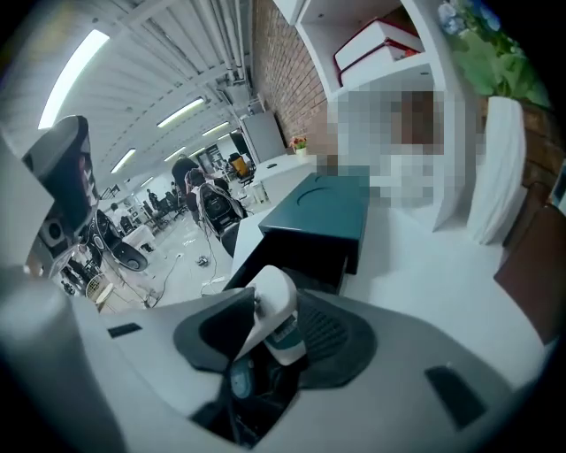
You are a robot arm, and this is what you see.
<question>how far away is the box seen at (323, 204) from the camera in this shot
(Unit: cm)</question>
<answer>19.9</answer>
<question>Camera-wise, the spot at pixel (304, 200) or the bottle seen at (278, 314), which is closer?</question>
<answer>bottle seen at (278, 314)</answer>
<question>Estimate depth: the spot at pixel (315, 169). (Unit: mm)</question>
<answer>949</answer>
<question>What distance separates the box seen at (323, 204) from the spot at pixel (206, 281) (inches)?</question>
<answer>63.6</answer>
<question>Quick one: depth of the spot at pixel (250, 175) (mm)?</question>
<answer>3436</answer>
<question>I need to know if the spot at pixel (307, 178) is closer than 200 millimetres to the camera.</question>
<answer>nope</answer>
